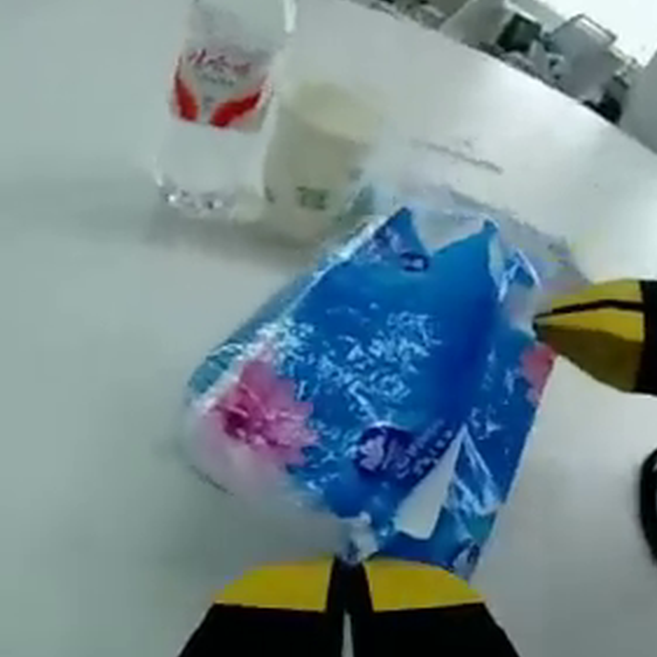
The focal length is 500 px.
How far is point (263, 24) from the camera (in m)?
0.206
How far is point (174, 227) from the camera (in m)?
0.260
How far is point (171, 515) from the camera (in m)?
0.171
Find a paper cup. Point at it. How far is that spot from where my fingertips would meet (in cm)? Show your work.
Where the fingertips would meet: at (360, 504), depth ≈ 12.4 cm
Paper cup: at (328, 127), depth ≈ 24.9 cm
Ahead = object depth - fingertip depth = 24.9 - 12.4 = 12.5 cm
Right of the fingertips ≈ -2.0 cm
Down from the fingertips ≈ -14.9 cm
Distance = √(ahead² + right² + down²) = √(12.5² + (-2.0)² + (-14.9)²) = 19.6 cm
